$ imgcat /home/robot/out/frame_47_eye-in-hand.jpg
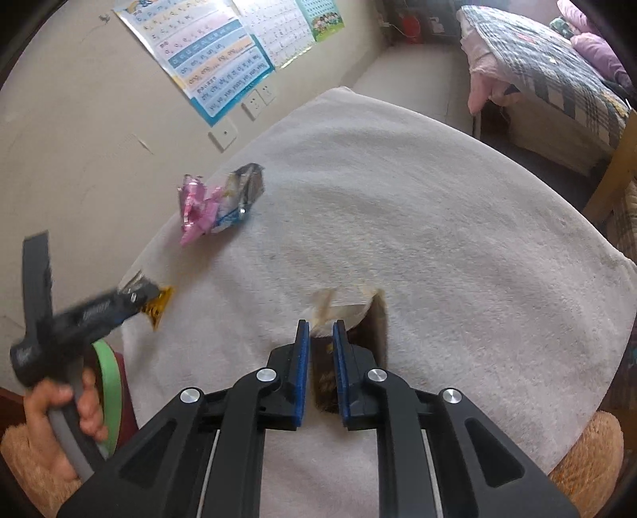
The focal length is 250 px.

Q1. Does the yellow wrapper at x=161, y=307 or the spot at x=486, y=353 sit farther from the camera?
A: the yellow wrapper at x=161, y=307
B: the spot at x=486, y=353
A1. A

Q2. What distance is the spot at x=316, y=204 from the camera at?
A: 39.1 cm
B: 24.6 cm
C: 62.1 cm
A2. B

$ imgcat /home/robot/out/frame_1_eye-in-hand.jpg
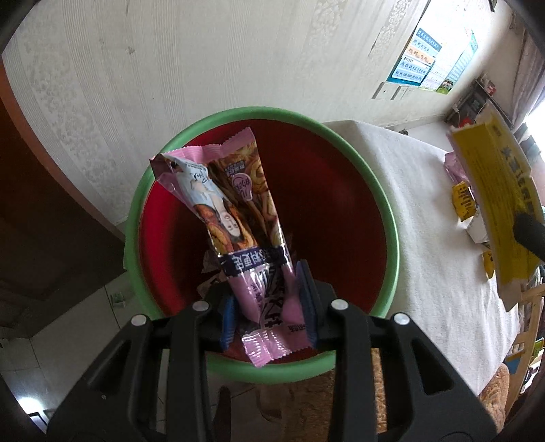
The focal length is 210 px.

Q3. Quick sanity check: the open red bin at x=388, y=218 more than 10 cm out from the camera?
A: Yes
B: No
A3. A

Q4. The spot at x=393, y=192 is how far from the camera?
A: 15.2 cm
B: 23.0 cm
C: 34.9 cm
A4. B

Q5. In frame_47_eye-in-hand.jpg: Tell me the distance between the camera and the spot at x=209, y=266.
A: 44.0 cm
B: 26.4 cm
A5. B

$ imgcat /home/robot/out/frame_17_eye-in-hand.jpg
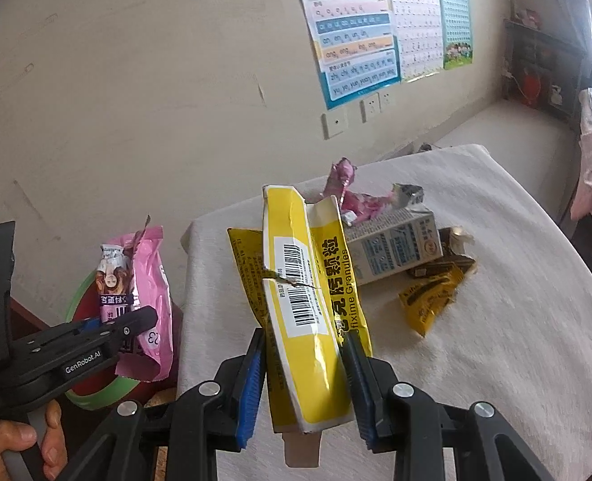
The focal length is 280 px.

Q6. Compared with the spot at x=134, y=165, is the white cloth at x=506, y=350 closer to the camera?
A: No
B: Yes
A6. B

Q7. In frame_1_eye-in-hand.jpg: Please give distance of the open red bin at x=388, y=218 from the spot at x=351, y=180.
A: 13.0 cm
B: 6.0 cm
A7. B

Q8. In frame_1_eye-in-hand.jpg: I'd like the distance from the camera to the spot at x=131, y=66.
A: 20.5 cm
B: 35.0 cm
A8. A

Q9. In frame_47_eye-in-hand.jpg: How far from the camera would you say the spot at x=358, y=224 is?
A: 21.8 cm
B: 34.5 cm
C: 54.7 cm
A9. A

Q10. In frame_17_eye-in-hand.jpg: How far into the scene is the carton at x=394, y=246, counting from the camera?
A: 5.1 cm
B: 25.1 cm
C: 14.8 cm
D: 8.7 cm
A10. B

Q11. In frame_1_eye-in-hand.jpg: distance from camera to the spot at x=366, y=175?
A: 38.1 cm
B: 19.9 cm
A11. B

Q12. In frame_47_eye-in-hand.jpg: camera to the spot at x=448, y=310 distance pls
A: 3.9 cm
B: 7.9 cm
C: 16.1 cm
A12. C

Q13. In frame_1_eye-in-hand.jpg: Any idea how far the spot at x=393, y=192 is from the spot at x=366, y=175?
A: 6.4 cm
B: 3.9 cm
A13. A

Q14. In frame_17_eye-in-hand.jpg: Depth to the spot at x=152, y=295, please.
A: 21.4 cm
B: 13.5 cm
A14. A

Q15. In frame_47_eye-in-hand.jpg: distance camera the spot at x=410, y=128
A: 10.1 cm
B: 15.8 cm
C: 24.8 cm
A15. C

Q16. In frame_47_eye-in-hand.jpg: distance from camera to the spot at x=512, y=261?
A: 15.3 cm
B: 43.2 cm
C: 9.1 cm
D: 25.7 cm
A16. A

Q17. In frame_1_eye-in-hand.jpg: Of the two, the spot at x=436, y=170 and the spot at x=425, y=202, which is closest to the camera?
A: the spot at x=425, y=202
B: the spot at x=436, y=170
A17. A

